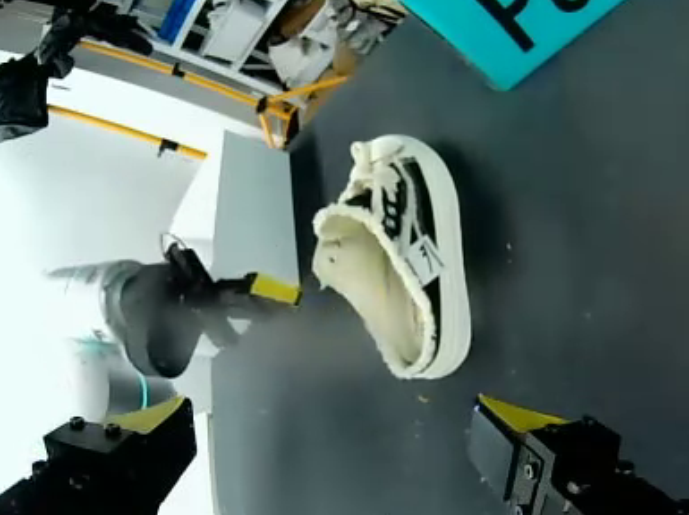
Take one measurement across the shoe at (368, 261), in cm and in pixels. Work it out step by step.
Real size ≈ 13.8 cm
Endpoints: (313, 267), (461, 252)
Size in pixels = sqrt((461 - 313)^2 + (267 - 252)^2) = 149 px
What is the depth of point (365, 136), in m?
0.513
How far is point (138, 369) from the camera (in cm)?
30.2
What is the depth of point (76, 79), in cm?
157.5
